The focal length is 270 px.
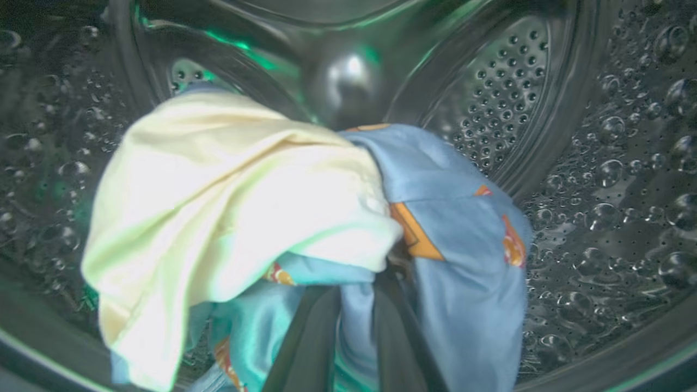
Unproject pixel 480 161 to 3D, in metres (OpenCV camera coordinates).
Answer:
(0.158, -0.057, 0.318)

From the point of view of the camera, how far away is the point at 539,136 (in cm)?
28.2

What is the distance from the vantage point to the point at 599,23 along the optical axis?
0.707ft

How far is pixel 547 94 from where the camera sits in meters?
0.265

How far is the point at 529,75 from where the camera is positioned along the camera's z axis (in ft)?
0.883

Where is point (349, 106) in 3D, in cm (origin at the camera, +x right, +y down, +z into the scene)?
(0.2, -11.3, 29.4)

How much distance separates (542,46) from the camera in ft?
0.829

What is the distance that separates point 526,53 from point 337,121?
0.205 m

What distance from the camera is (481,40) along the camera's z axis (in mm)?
265

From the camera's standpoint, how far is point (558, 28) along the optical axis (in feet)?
0.782

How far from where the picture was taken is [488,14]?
0.250 meters

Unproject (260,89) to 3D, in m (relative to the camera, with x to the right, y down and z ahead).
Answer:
(-0.098, -0.134, 0.296)

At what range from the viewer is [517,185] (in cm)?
30.4
